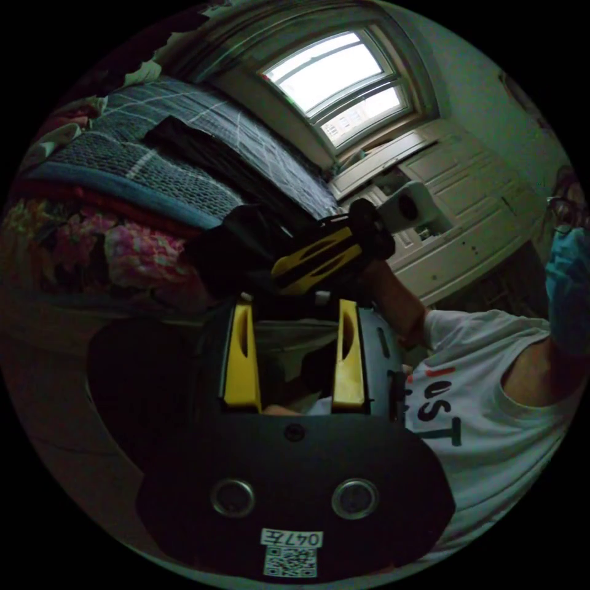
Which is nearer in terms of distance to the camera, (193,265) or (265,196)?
(193,265)

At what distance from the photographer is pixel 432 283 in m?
1.519

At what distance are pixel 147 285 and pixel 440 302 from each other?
7.238 ft

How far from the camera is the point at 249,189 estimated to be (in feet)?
1.410

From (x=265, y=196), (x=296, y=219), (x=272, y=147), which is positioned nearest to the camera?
(x=265, y=196)

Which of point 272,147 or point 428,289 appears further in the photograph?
point 428,289

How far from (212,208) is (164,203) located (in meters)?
0.105

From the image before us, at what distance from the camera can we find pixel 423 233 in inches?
66.96

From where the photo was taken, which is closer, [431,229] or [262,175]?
[262,175]

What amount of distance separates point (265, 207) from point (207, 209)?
0.740 feet

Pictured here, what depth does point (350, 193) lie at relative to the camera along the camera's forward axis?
222.8 centimetres

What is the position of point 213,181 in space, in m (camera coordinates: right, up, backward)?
(-0.193, 0.272, -0.319)

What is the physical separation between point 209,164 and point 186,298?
0.353 metres

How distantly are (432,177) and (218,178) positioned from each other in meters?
2.568

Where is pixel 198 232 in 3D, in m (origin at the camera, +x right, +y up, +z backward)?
(-0.163, 0.111, -0.248)

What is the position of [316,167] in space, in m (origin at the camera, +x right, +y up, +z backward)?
(0.323, 2.234, -2.432)

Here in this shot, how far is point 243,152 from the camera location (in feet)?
1.920

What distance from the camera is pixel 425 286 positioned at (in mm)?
1565

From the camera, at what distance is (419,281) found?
5.277 ft

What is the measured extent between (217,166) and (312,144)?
2715mm

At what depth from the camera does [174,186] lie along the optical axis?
22.1cm

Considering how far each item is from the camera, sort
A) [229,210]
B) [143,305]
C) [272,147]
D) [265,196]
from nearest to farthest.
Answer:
[143,305]
[229,210]
[265,196]
[272,147]

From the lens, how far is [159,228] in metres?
0.194
